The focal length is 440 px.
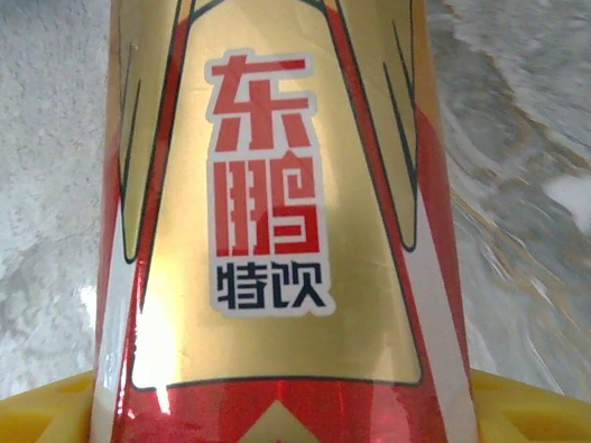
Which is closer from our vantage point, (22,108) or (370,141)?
(370,141)

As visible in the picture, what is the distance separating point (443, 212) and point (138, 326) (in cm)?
5.0

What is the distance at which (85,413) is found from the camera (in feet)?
0.230

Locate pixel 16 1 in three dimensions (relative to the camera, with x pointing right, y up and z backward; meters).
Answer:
(-0.140, 0.110, -0.211)

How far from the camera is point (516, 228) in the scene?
0.167 meters

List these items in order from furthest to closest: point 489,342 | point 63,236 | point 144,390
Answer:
point 63,236
point 489,342
point 144,390

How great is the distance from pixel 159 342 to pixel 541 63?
18.4cm

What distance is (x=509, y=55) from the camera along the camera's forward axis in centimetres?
17.9

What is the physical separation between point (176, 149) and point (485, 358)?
143 mm

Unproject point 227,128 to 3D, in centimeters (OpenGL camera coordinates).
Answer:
(-1.0, 1.3, -6.1)

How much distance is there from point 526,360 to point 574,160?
0.253ft

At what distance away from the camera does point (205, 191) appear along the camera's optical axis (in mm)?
60

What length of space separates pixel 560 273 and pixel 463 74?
85 mm

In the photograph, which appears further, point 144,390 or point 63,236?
point 63,236

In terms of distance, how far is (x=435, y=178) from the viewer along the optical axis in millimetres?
72

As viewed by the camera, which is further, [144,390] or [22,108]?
[22,108]

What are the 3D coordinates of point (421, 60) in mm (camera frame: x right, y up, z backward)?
(21, 28, -76)

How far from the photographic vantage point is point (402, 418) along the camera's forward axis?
0.057m

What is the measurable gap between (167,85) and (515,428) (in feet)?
0.236

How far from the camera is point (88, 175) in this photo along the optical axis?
0.622 ft

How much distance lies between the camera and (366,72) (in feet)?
0.216

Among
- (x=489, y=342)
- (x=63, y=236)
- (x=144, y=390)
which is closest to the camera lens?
(x=144, y=390)

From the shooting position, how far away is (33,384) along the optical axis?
6.90 inches
